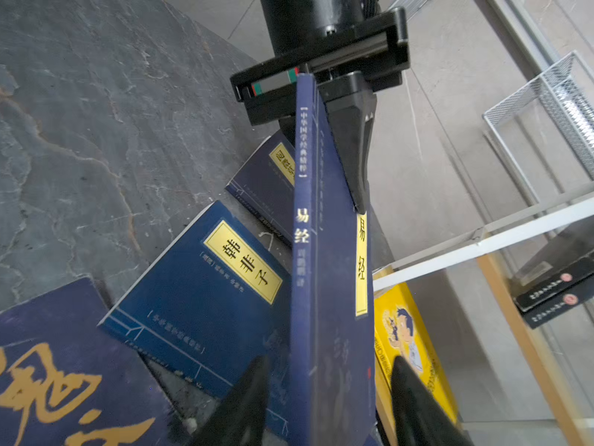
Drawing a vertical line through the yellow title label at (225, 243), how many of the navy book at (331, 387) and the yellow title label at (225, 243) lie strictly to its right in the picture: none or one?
One.

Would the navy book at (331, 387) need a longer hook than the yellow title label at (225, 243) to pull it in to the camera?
No.

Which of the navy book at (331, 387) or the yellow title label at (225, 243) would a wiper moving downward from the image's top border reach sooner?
The yellow title label.

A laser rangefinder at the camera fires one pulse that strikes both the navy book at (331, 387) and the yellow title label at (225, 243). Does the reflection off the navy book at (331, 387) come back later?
No.

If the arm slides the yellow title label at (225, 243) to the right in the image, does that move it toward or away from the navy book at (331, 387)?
Toward.

